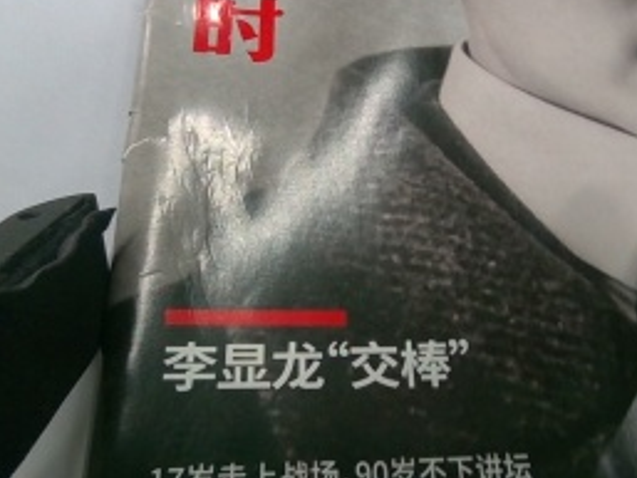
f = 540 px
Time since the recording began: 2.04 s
Question: Which of the spot at x=137, y=3 and the spot at x=122, y=471 is at the front, depth-wise?
Answer: The spot at x=122, y=471

Question: How long would a straight line from the spot at x=122, y=471 to the cover at pixel x=412, y=298 be in centimeters?
Answer: Roughly 5.0 cm

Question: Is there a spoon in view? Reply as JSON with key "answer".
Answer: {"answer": "no"}

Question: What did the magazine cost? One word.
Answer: Unknown

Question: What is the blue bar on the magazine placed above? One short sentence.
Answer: The bar is red, not blue, and it sits above a line of white Chinese text.

Question: please estimate depth for the cover at pixel x=412, y=298
In centimeters, please.
Answer: Roughly 8.9 cm

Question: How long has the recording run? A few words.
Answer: 2.04 s

